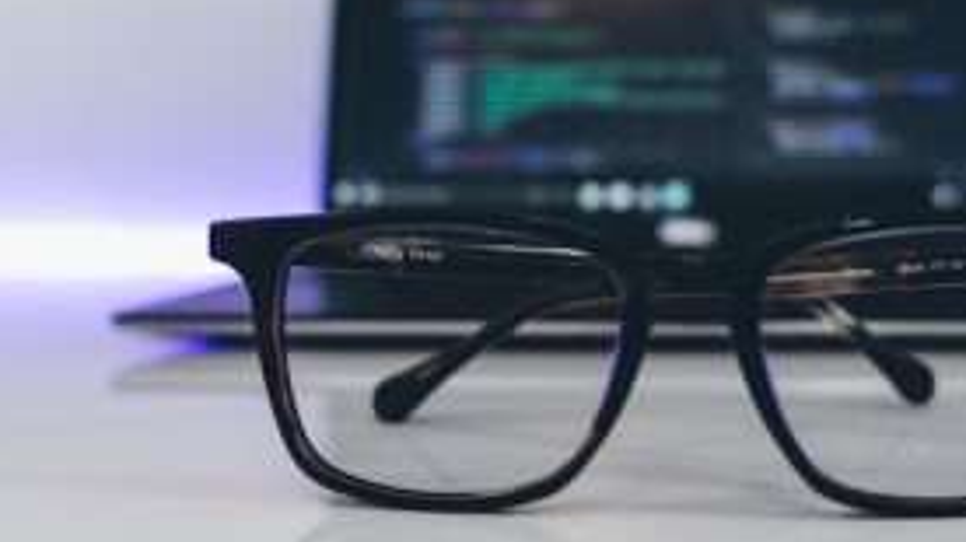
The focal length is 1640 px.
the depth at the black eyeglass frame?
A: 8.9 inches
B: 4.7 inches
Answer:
A
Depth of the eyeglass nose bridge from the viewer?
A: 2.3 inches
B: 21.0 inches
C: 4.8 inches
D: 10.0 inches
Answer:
D
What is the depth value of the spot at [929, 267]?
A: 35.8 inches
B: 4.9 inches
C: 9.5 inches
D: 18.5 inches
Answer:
C
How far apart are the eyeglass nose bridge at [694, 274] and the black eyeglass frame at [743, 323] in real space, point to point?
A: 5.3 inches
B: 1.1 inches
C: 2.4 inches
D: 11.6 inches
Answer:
B
